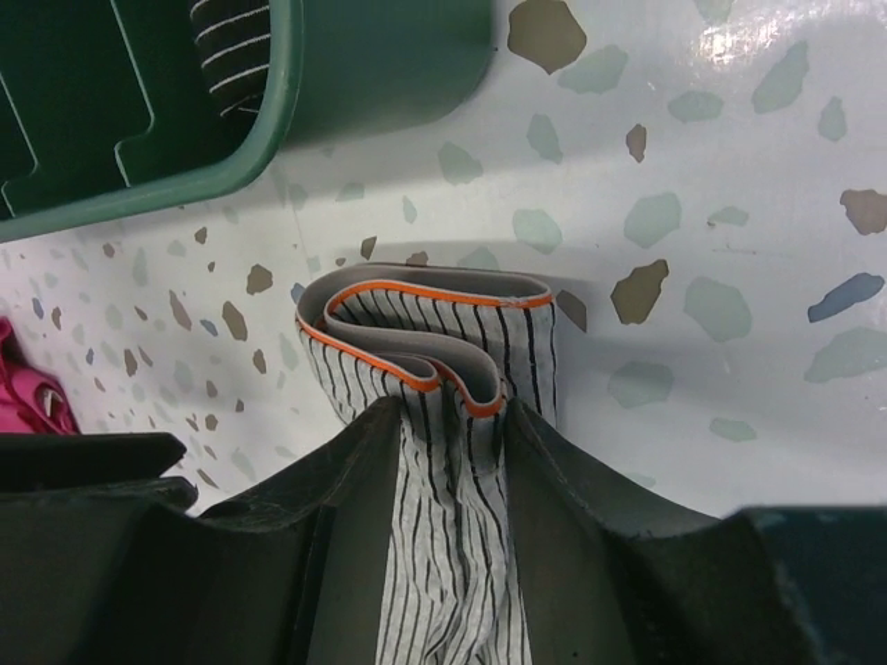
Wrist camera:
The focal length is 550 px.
Relative to the pink cloth at x=35, y=408, is the gripper positioned on the left or the right in this image?
Answer:
right
The striped cloth at x=448, y=340 is the target. Which way does the pink cloth at x=35, y=408 have to move in the image to reach it, right or left?
Answer:
right
If someone dragged the pink cloth at x=35, y=408 to the striped cloth at x=448, y=340, would that drag bring the object closer to the camera or farther from it?
Answer:
closer
